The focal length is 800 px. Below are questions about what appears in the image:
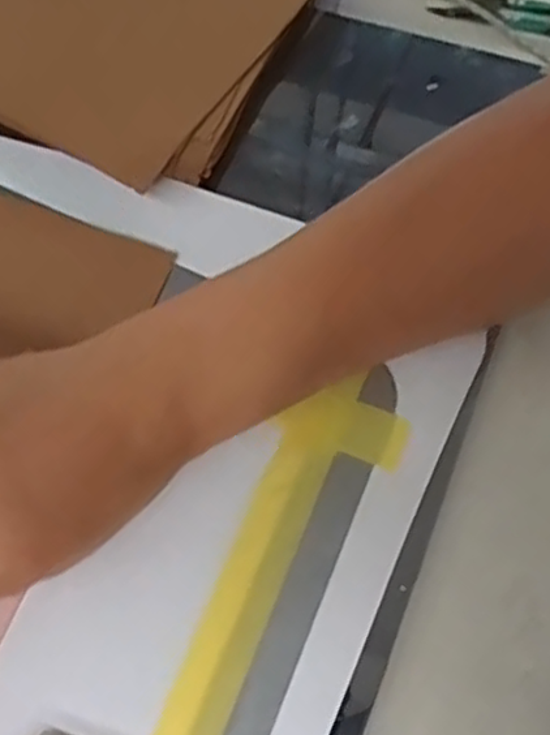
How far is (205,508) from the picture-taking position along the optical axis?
33.0cm

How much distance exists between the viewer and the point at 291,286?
29.5 cm

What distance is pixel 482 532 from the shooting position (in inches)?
13.26

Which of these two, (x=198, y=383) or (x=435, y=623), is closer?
(x=198, y=383)

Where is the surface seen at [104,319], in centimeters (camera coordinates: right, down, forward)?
(-7.9, -2.1, 36.7)

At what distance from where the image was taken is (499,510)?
1.115 ft

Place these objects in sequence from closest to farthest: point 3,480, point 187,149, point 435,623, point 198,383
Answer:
1. point 3,480
2. point 198,383
3. point 435,623
4. point 187,149

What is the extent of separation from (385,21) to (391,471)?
25.8cm

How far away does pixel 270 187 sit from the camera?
395 mm

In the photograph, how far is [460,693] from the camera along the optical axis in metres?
0.308

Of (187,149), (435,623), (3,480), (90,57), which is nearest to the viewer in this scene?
(3,480)

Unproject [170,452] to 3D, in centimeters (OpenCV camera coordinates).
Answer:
(-3.7, 3.1, 27.9)

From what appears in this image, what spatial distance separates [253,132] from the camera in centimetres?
41.4

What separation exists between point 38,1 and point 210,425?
0.981 feet

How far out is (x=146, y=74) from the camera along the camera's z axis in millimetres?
437

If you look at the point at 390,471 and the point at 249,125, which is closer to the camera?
the point at 390,471

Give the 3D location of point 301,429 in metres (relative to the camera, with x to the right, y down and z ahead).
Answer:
(0.011, 0.027, 0.337)

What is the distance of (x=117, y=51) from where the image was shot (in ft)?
1.457

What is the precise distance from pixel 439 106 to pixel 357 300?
0.175 meters

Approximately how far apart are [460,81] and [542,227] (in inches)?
6.31

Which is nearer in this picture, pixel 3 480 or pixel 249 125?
pixel 3 480

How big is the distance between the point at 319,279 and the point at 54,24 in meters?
0.258

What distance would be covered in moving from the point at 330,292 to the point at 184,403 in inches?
2.64
